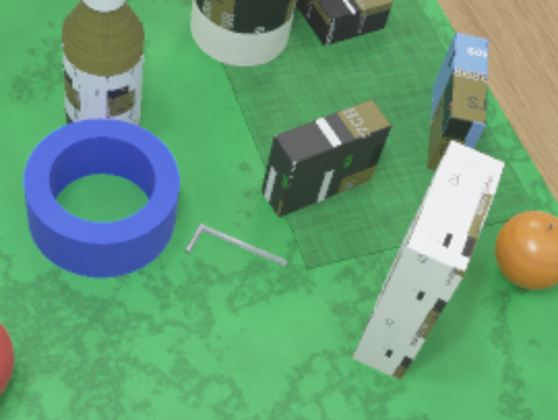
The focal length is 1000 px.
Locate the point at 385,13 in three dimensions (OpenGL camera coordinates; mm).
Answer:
(96, 178, -897)

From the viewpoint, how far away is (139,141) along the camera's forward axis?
2.452 ft

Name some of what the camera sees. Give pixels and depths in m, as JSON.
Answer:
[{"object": "box", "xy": [459, 98], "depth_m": 0.788}]

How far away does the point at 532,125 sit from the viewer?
211.5 cm

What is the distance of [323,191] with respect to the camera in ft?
2.579

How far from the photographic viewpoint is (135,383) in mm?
692

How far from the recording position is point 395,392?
2.355 feet

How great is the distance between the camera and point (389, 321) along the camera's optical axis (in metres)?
0.669

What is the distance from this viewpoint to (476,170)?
0.638m

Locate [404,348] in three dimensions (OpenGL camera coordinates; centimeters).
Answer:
(8.6, -9.6, -68.8)

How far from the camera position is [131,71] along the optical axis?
2.382ft
